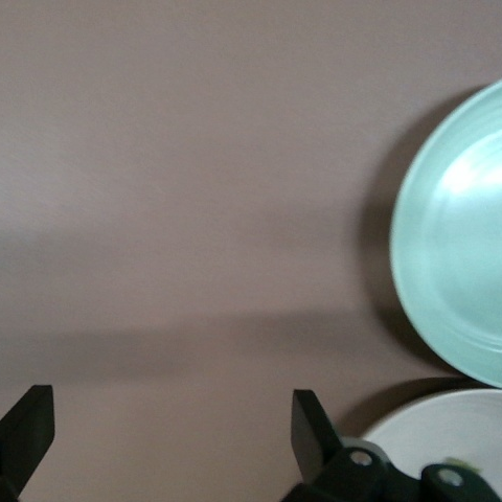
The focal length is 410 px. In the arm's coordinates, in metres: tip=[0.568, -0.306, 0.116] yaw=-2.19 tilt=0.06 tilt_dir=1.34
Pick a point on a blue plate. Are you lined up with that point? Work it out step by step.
Blue plate: at (461, 214)
Spot straight below the gripper: (193, 326)
Gap right in the image ≈ 0.173 m
Gap up in the image ≈ 0.076 m
Image right, in the arm's axes = (cos(yaw), sin(yaw)) = (cos(-2.19), sin(-2.19)) = (-0.580, -0.814)
Image up, in the arm's axes = (-sin(yaw), cos(yaw)) = (0.814, -0.580)
Move = gap right × image right + gap up × image up = 0.173 × (-0.580, -0.814) + 0.076 × (0.814, -0.580) = (-0.038, -0.185) m
New position = tip + move = (0.568, -0.306) + (-0.038, -0.185) = (0.530, -0.491) m
Distance to move = √((-0.038)² + (-0.185)²) = 0.189 m
Lined up (within 0.02 m)? 0.189 ≥ 0.02, so no
